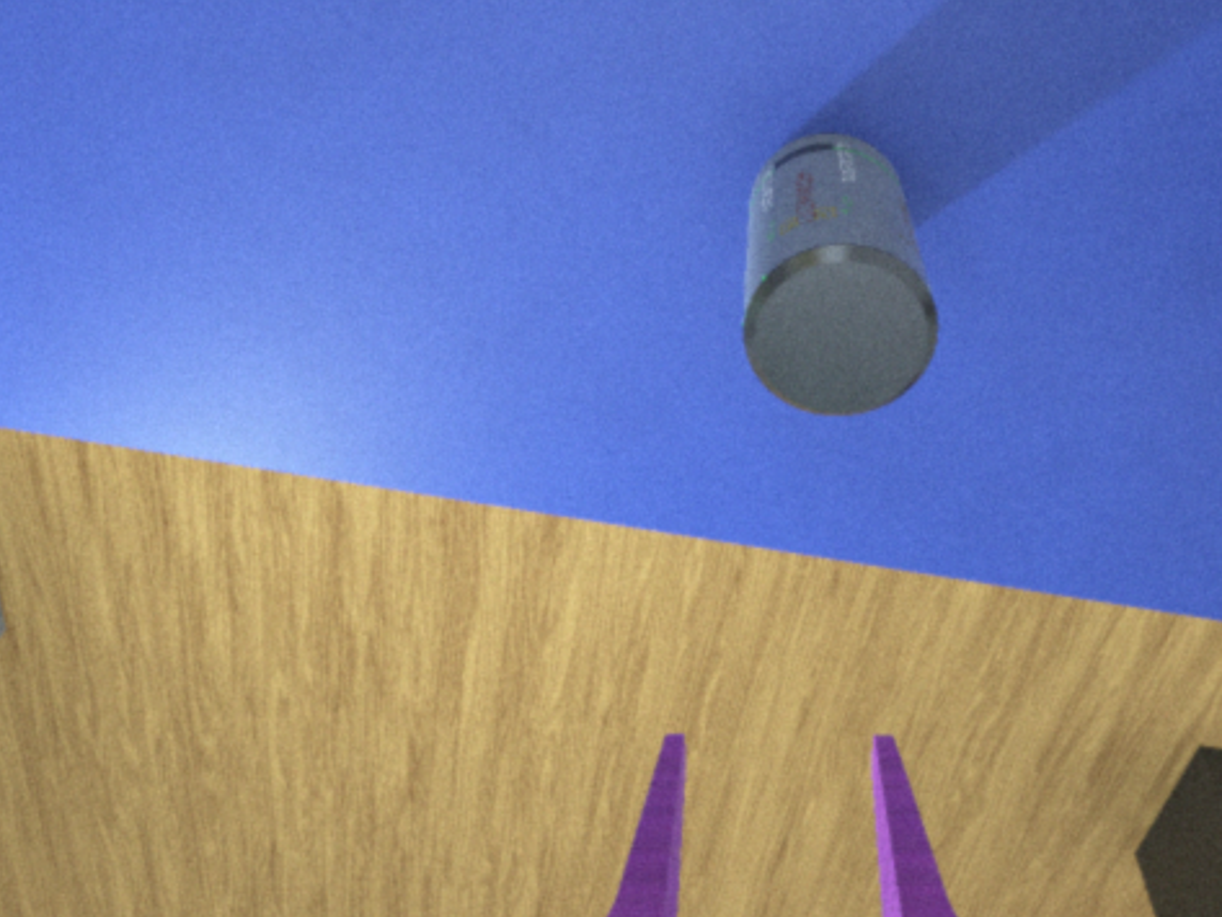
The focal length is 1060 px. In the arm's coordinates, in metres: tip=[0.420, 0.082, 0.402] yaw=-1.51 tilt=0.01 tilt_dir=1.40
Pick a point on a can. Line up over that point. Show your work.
Can: pixel (835, 280)
Going straight down, the gripper lands at: (776, 49)
Error right in the image: about 0.019 m
Error up in the image: about -0.044 m
Image right, in the arm's axes = (cos(yaw), sin(yaw)) = (cos(-1.51), sin(-1.51)) = (0.061, -0.998)
Image up, in the arm's axes = (-sin(yaw), cos(yaw)) = (0.998, 0.061)
Move = error right * image right + error up * image up = 0.019 * (0.061, -0.998) + (-0.044) * (0.998, 0.061) = (-0.043, -0.022) m
Target = tip + move = (0.420, 0.082) + (-0.043, -0.022) = (0.377, 0.060) m
Length of the move = sqrt((-0.043)^2 + (-0.022)^2) = 0.048 m
Lined up already (within 0.02 m)? 0.048 >= 0.02, so no
